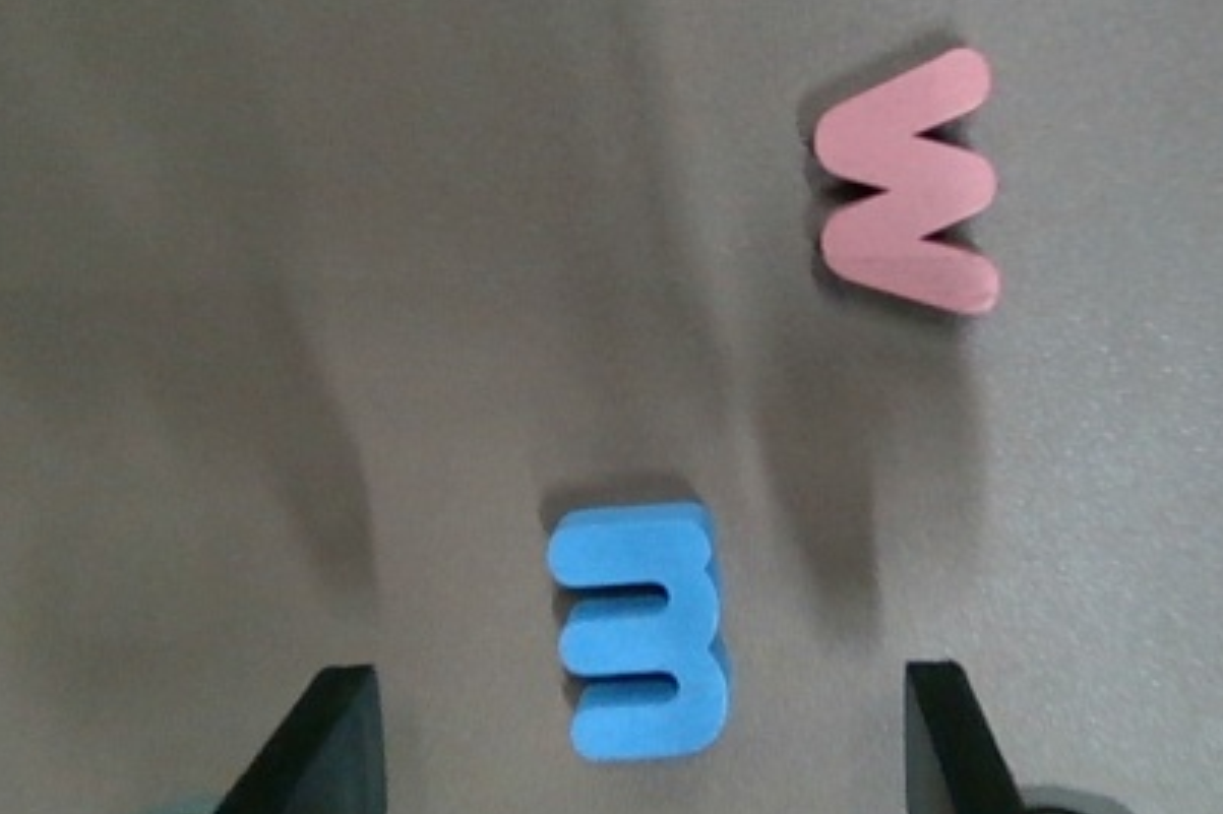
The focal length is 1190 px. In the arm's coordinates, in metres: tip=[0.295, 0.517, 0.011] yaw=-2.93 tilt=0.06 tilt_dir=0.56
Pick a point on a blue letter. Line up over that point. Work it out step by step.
Blue letter: at (645, 629)
Spot straight below the gripper: (651, 665)
Error right in the picture ≈ -0.001 m
Error up in the picture ≈ 0.006 m
Picture right, in the arm's axes = (cos(yaw), sin(yaw)) = (cos(-2.93), sin(-2.93)) = (-0.978, -0.210)
Picture up, in the arm's axes = (-sin(yaw), cos(yaw)) = (0.210, -0.978)
Move = error right · picture right + error up · picture up = -0.001 · (-0.978, -0.210) + 0.006 · (0.210, -0.978) = (0.002, -0.006) m
New position = tip + move = (0.295, 0.517) + (0.002, -0.006) = (0.297, 0.511) m
Length of the move = √(0.002² + (-0.006)²) = 0.006 m
Lined up before the move (within 0.02 m)? 0.006 < 0.02, so yes
